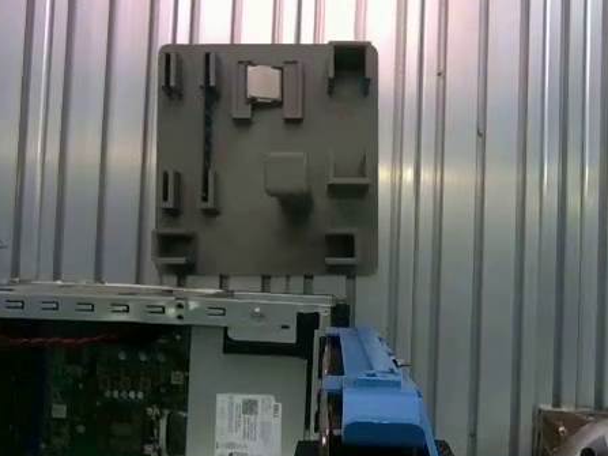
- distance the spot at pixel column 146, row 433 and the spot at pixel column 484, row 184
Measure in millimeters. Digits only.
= 389
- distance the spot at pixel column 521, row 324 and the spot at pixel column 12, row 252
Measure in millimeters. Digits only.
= 487
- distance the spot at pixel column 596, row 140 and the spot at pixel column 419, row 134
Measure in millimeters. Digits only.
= 170
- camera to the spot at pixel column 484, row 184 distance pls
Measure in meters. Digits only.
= 0.507
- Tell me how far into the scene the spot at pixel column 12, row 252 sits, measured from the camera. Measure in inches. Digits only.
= 20.6
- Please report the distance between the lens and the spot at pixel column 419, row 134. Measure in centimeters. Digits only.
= 51.8
